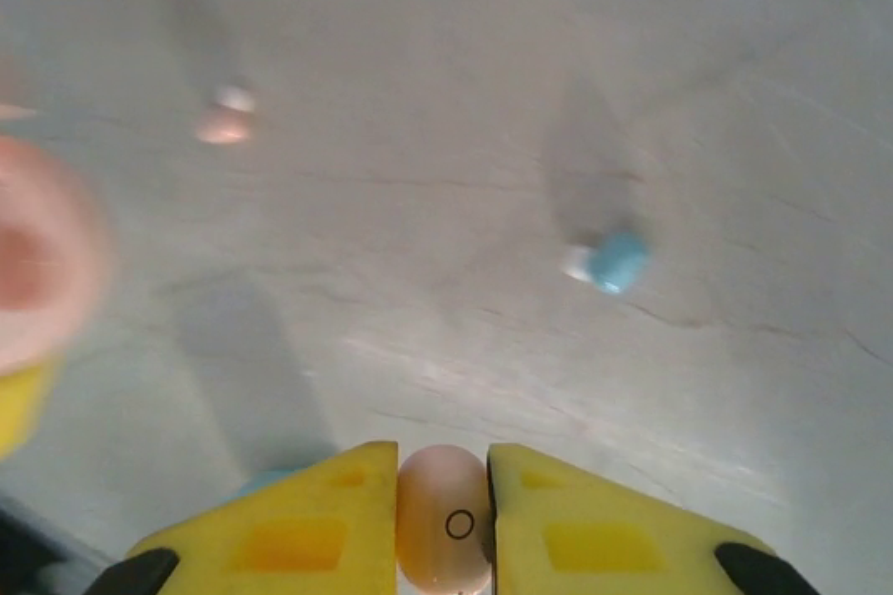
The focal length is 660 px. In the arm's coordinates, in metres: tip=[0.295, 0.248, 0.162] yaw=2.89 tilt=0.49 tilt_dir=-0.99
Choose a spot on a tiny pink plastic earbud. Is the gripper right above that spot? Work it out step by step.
Tiny pink plastic earbud: at (443, 525)
Where the gripper would land: (444, 479)
Error right in the picture ≈ 0.003 m
Error up in the picture ≈ -0.001 m
Picture right, in the arm's axes = (cos(yaw), sin(yaw)) = (cos(2.89), sin(2.89)) = (-0.969, 0.249)
Picture up, in the arm's axes = (-sin(yaw), cos(yaw)) = (-0.249, -0.969)
Move = error right * picture right + error up * picture up = 0.003 * (-0.969, 0.249) + (-0.001) * (-0.249, -0.969) = (-0.003, 0.002) m
Goal = tip + move = (0.295, 0.248) + (-0.003, 0.002) = (0.292, 0.250) m
Distance to move = sqrt((-0.003)^2 + 0.002^2) = 0.004 m
Lined up (within 0.02 m)? 0.004 < 0.02, so yes
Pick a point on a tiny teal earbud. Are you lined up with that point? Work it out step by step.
Tiny teal earbud: at (616, 259)
Where the gripper would land: (444, 479)
Error right in the picture ≈ 0.007 m
Error up in the picture ≈ 0.007 m
Picture right, in the arm's axes = (cos(yaw), sin(yaw)) = (cos(2.89), sin(2.89)) = (-0.969, 0.249)
Picture up, in the arm's axes = (-sin(yaw), cos(yaw)) = (-0.249, -0.969)
Move = error right * picture right + error up * picture up = 0.007 * (-0.969, 0.249) + 0.007 * (-0.249, -0.969) = (-0.009, -0.005) m
Goal = tip + move = (0.295, 0.248) + (-0.009, -0.005) = (0.286, 0.243) m
Distance to move = sqrt((-0.009)^2 + (-0.005)^2) = 0.010 m
Lined up (within 0.02 m)? 0.010 < 0.02, so yes
